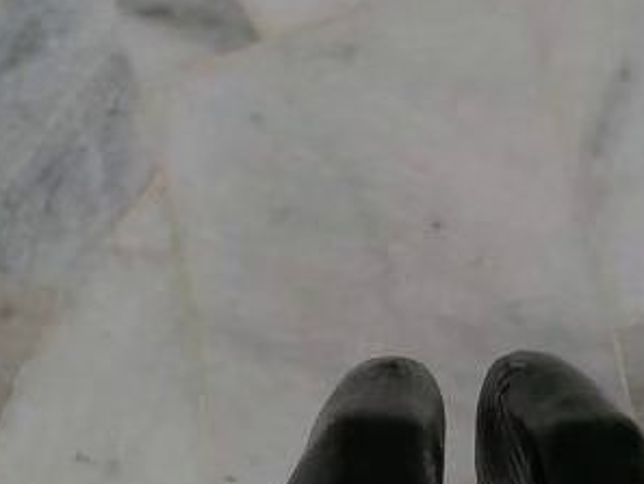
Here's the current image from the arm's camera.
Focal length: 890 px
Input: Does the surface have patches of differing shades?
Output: Yes, it does
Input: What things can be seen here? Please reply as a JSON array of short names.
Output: ["stone floor", "left gripper finger", "right gripper finger"]
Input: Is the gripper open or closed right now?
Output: Open, at least slightly
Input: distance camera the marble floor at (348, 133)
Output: 0.727 meters
